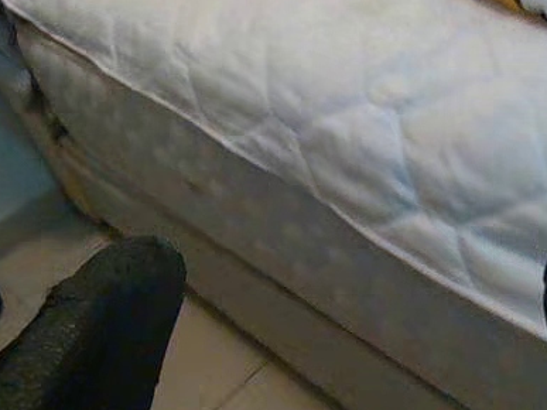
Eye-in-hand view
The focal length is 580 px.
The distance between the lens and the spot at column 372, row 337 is 61 cm.
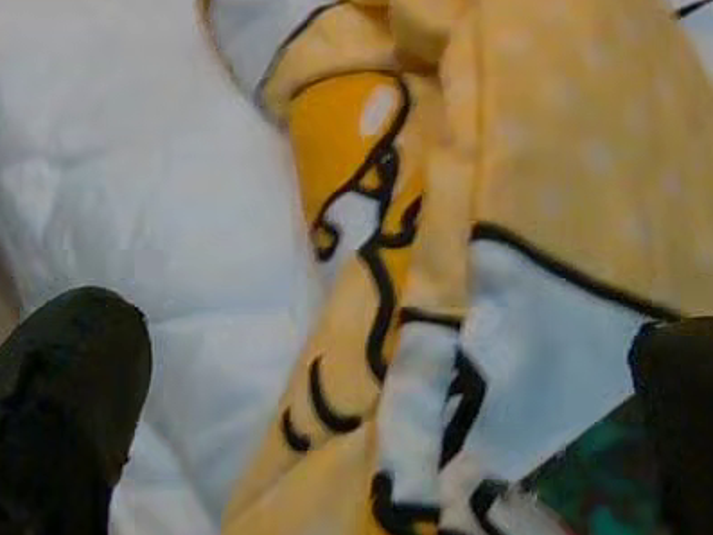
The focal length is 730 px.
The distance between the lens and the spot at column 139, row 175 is 43 cm.
